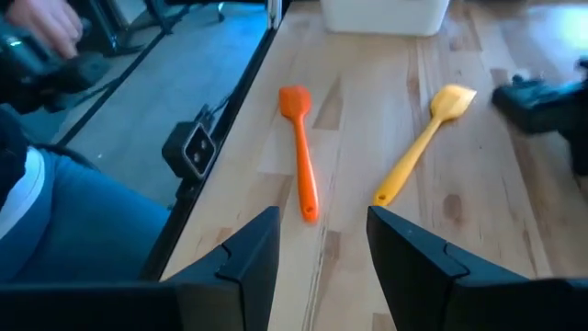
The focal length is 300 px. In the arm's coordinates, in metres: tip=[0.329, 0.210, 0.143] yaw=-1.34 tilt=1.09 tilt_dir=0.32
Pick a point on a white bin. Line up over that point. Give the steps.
White bin: at (411, 17)
Spot straight below the gripper: (346, 321)
Gap right in the picture ≈ 0.136 m
Gap up in the picture ≈ 0.388 m
Picture right, in the arm's axes = (cos(yaw), sin(yaw)) = (cos(-1.34), sin(-1.34)) = (0.229, -0.973)
Picture up, in the arm's axes = (-sin(yaw), cos(yaw)) = (0.973, 0.229)
Move = gap right × picture right + gap up × picture up = 0.136 × (0.229, -0.973) + 0.388 × (0.973, 0.229) = (0.409, -0.043) m
New position = tip + move = (0.329, 0.210) + (0.409, -0.043) = (0.738, 0.167) m
Distance to move = √(0.409² + (-0.043)²) = 0.411 m
Already lined up (within 0.02 m)? 0.411 ≥ 0.02, so no
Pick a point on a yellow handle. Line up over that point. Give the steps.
Yellow handle: at (395, 180)
Spot straight below the gripper: (346, 321)
Gap right in the picture ≈ 0.060 m
Gap up in the picture ≈ 0.119 m
Picture right, in the arm's axes = (cos(yaw), sin(yaw)) = (cos(-1.34), sin(-1.34)) = (0.229, -0.973)
Picture up, in the arm's axes = (-sin(yaw), cos(yaw)) = (0.973, 0.229)
Move = gap right × picture right + gap up × picture up = 0.060 × (0.229, -0.973) + 0.119 × (0.973, 0.229) = (0.130, -0.031) m
New position = tip + move = (0.329, 0.210) + (0.130, -0.031) = (0.459, 0.179) m
Distance to move = √(0.130² + (-0.031)²) = 0.134 m
Already lined up (within 0.02 m)? 0.134 ≥ 0.02, so no
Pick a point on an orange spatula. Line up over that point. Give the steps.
Orange spatula: at (295, 95)
Spot straight below the gripper: (346, 321)
Gap right in the picture ≈ -0.038 m
Gap up in the picture ≈ 0.265 m
Picture right, in the arm's axes = (cos(yaw), sin(yaw)) = (cos(-1.34), sin(-1.34)) = (0.229, -0.973)
Picture up, in the arm's axes = (-sin(yaw), cos(yaw)) = (0.973, 0.229)
Move = gap right × picture right + gap up × picture up = -0.038 × (0.229, -0.973) + 0.265 × (0.973, 0.229) = (0.249, 0.098) m
New position = tip + move = (0.329, 0.210) + (0.249, 0.098) = (0.578, 0.308) m
Distance to move = √(0.249² + 0.098²) = 0.268 m
Already lined up (within 0.02 m)? 0.268 ≥ 0.02, so no
